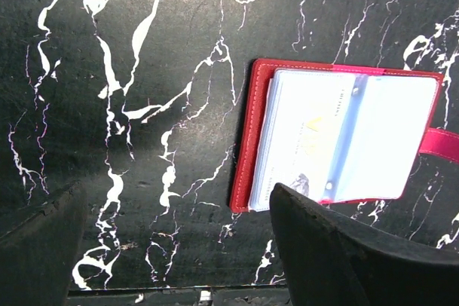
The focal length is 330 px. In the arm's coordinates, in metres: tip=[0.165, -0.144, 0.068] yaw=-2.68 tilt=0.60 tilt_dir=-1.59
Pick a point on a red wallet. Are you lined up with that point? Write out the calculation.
Red wallet: pixel (447, 145)
Where the gripper would land if lowered vertically: (151, 149)
Error right in the image ≈ 0.231 m
Error up in the image ≈ -0.013 m
Image right, in the arm's axes = (cos(yaw), sin(yaw)) = (cos(-2.68), sin(-2.68)) = (-0.895, -0.445)
Image up, in the arm's axes = (-sin(yaw), cos(yaw)) = (0.445, -0.895)
Move = error right * image right + error up * image up = 0.231 * (-0.895, -0.445) + (-0.013) * (0.445, -0.895) = (-0.213, -0.091) m
Target = tip + move = (0.165, -0.144) + (-0.213, -0.091) = (-0.048, -0.235) m
Length of the move = sqrt((-0.213)^2 + (-0.091)^2) = 0.232 m
Lined up (within 0.02 m)? 0.232 >= 0.02, so no
